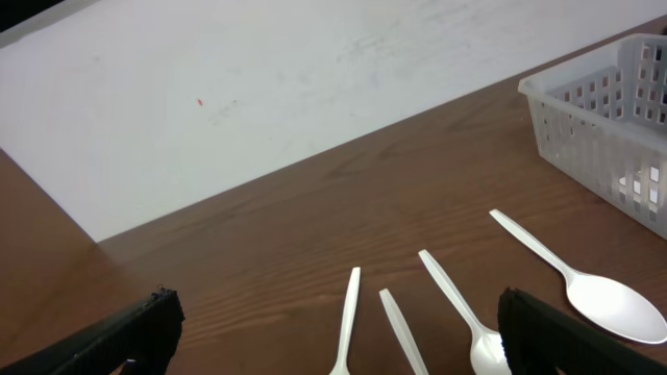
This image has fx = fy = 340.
Q: need the TCP aimed at the white plastic utensil at column 399, row 324, camera frame up or down?
A: down
Q: How far forward along the gripper's axis does the spoon at column 608, row 302 sit relative to the gripper's fingertips (millimetres)?
A: 95
Q: Does the white plastic utensil at column 399, row 324 sit on the left-hand side of the gripper in this picture? Answer yes or no.
A: No
Q: how far left right up down to get on the white perforated basket at column 596, row 95
In millimetres, please. Positive means right and down.
A: (274, -5)
Q: How far should the hand move laterally to line up with the spoon at column 608, row 302 (millimetres)? Positive means right.
A: 180
Q: How far does the hand have to reach forward to get level with the white plastic utensil at column 399, row 324 (millimetres)?
A: 127
